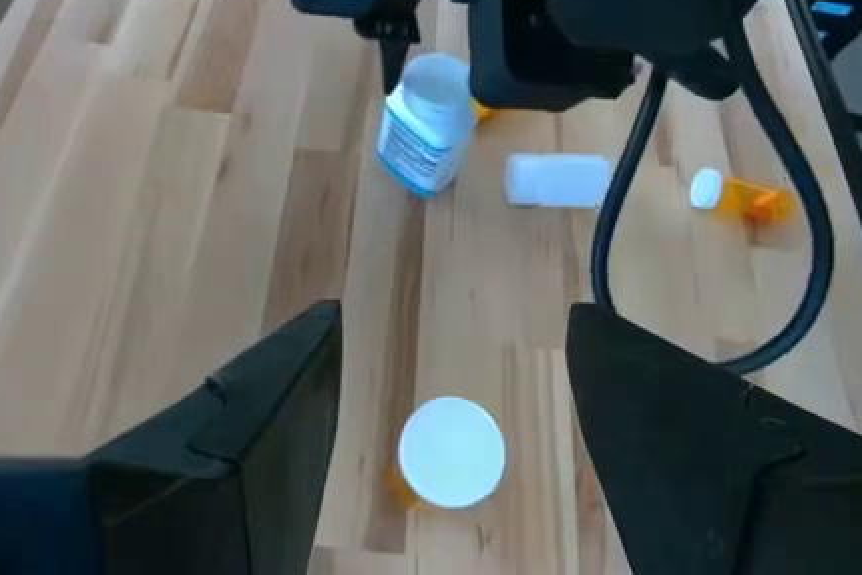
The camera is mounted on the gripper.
If you were moving the wide white cap near (x=707, y=184) instead, would you move it right or left, as the camera sees it, to put it dead centre? Answer: left
With the camera looking straight north, which compass direction, west or east, leads from the wide white cap near (x=707, y=184) toward the bottle near (x=429, y=120)? Answer: west
